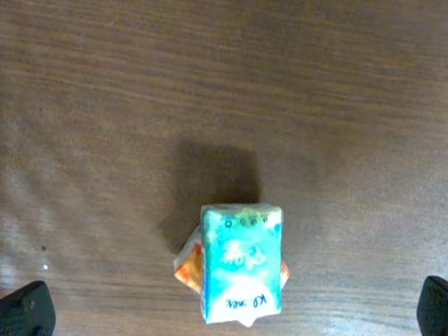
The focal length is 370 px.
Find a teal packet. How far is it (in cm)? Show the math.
Pixel: (241, 226)
Opposite edges: (241, 205), (241, 322)
Size in pixels = 322 − 205 = 117 px
True size ≈ 8.0 cm
Depth = focal length × true size / size in pixels = 370 × 8.0 / 117 = 25.3 cm
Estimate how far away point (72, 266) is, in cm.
29.0
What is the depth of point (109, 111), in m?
0.263
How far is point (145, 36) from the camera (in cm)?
25.2
